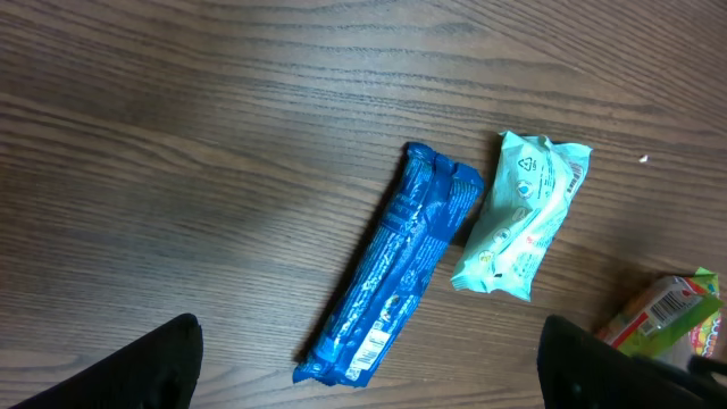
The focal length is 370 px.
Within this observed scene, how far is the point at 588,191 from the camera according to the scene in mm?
309

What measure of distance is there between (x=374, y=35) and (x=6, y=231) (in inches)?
9.76

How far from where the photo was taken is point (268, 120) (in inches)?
9.07

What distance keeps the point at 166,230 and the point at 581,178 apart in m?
0.289

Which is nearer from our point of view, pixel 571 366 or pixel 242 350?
pixel 571 366

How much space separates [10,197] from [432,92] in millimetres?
262

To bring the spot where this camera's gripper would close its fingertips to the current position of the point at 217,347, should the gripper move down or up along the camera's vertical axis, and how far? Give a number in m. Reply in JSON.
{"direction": "down", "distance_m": 0.070}

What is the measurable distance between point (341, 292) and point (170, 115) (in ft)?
0.545

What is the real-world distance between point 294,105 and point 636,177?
29.4cm

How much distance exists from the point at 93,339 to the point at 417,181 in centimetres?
24.2

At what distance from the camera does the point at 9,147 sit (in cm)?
20.2

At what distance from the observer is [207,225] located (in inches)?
9.48

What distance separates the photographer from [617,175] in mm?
311

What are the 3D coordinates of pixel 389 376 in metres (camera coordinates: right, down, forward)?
(0.020, 0.148, 0.317)

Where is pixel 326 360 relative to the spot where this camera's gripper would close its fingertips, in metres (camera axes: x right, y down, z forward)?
(-0.028, 0.079, 0.173)

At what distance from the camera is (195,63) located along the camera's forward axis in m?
0.211

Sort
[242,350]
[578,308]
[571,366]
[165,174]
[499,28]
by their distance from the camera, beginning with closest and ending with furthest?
[571,366], [165,174], [499,28], [242,350], [578,308]

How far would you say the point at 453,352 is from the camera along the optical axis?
327 mm

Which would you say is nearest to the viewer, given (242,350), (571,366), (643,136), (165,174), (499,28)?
(571,366)

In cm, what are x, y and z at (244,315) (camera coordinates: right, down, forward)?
(-8.8, 8.0, 26.7)

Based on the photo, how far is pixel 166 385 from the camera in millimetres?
82

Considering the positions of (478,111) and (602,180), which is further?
(602,180)

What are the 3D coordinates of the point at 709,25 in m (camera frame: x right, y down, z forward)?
(0.269, -0.141, 0.287)

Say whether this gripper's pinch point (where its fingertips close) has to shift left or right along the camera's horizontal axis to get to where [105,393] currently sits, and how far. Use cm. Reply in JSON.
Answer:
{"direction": "left", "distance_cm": 4.4}

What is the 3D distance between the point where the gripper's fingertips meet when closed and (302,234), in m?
0.170

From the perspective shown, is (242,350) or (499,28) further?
(242,350)

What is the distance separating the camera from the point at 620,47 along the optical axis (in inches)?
10.80
